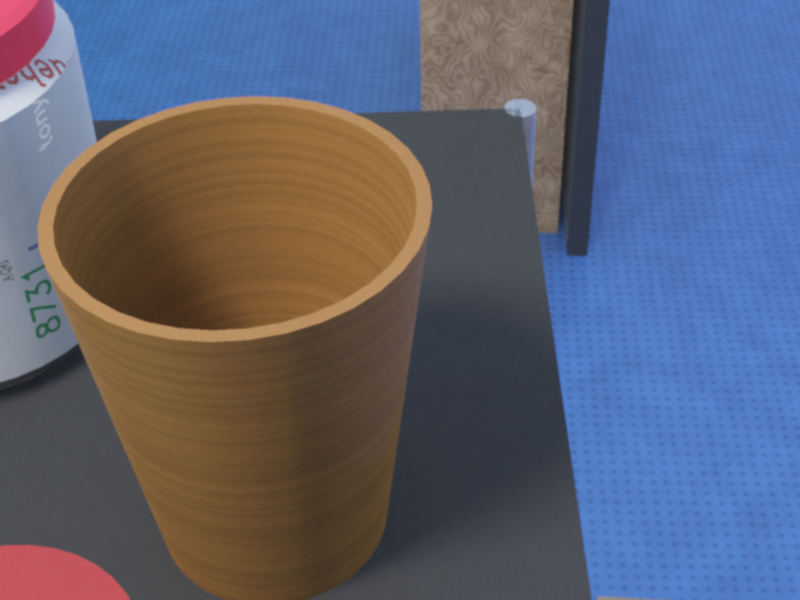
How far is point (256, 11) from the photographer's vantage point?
124.10 inches

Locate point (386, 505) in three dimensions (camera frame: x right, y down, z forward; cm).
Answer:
(-0.3, 4.9, 32.7)

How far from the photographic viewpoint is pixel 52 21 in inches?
13.35

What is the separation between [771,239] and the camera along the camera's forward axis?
2512 millimetres

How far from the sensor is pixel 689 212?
257.6 cm

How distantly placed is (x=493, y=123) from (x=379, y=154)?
173 millimetres

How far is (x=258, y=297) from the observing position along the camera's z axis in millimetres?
333

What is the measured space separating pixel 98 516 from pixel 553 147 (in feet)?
6.944

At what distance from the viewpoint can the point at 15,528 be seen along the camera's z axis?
34.0 centimetres

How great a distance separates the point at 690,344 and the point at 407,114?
191.4 centimetres

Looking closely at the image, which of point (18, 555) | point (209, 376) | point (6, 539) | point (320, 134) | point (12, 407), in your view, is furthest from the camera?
point (12, 407)

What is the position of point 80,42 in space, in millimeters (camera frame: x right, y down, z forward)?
(-708, -570, 3070)

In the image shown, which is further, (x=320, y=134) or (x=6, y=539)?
(x=6, y=539)

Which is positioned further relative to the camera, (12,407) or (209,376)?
(12,407)

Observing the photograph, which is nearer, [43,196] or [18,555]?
[18,555]

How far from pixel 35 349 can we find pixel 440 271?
11.8cm

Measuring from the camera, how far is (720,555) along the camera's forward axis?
6.532 ft

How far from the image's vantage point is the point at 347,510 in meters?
0.304

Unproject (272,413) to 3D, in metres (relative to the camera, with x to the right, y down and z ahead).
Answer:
(-0.024, 0.022, 0.266)

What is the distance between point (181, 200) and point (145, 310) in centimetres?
2.7

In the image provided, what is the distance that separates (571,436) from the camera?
2.168 meters

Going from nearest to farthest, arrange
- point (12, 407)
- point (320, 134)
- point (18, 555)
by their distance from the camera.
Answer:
1. point (18, 555)
2. point (320, 134)
3. point (12, 407)

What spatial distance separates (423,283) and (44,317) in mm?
109
